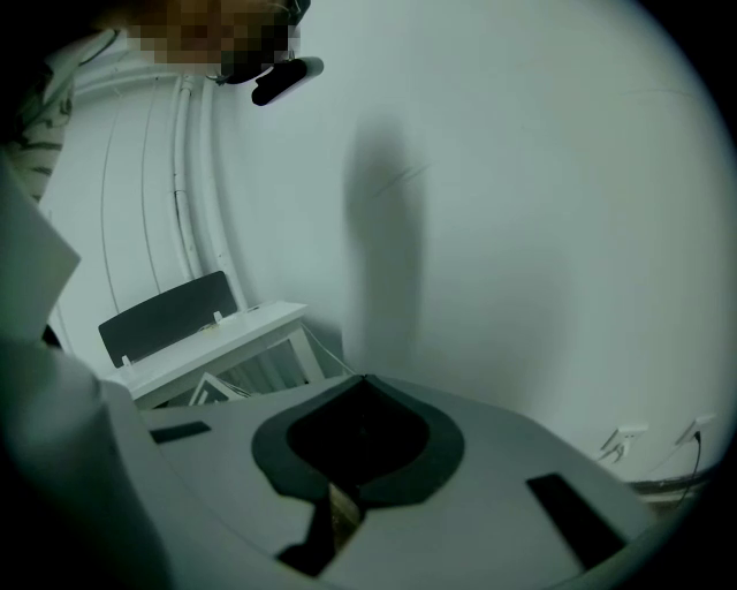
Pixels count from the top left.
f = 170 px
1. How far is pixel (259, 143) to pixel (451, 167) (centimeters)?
Around 93.4 cm
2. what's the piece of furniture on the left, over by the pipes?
it's a white desk with a dark panel standing up along its edge.
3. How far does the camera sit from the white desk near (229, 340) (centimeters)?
Around 37.0 cm
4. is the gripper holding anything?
i can't tell for sure, but there's a thin brownish strip at the bottom middle by the dark pointed shape.
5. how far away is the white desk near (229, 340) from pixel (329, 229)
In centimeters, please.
Around 40.6 cm
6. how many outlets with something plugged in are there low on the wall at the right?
there are two.
